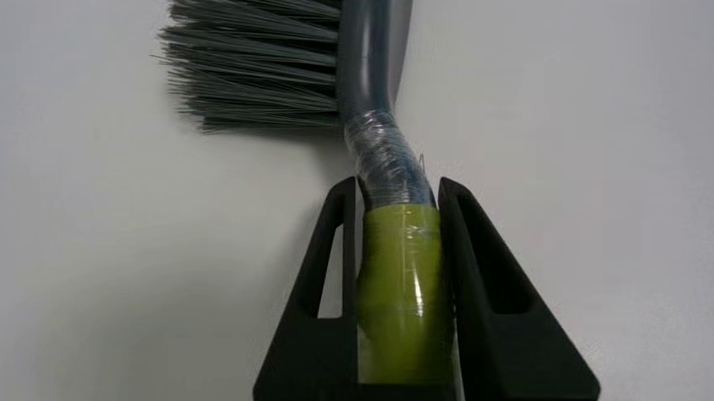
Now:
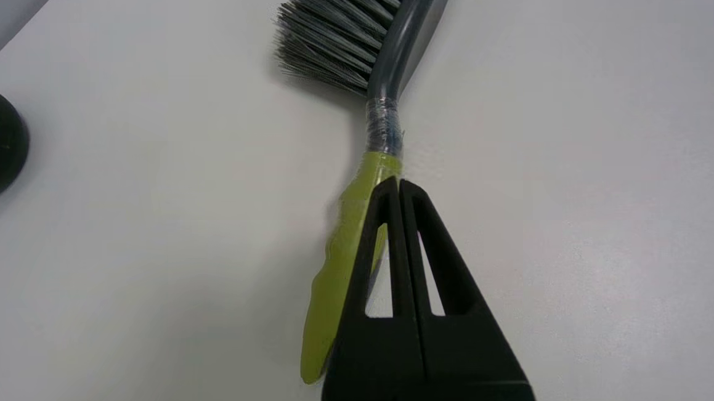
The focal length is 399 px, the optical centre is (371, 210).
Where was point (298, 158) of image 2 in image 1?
[222, 211]
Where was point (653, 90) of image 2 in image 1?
out of view
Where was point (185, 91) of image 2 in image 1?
[52, 71]
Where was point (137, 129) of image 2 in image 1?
out of view
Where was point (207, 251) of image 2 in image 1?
[13, 376]
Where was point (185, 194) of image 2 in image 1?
[3, 254]
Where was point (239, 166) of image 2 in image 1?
[114, 212]
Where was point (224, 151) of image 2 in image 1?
[93, 182]
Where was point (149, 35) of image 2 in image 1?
out of view
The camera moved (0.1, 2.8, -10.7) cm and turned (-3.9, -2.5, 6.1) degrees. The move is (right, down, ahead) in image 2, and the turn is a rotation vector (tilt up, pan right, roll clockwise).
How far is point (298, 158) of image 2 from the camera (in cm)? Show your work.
Match in image 1: (222, 211)
Lens distortion: small
With the camera's turn undone = (222, 211) rotated by (3.9, 2.5, -6.1) degrees = (241, 199)
Parallax in x = 241 - 298 = -57 px
Pixels from centre = 241 - 371 = -130 px
Depth = (focal length * move right - pixels from centre * move ahead) / parallax = (399 * 0.1 - (-130) * (-10.7)) / (-57) = (39.9 - 1391) / (-57) = -1351.1 / (-57) = 23.7 cm
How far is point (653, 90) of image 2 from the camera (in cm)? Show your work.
Match in image 1: out of view, so can't triangulate
Depth ≈ 22.2 cm
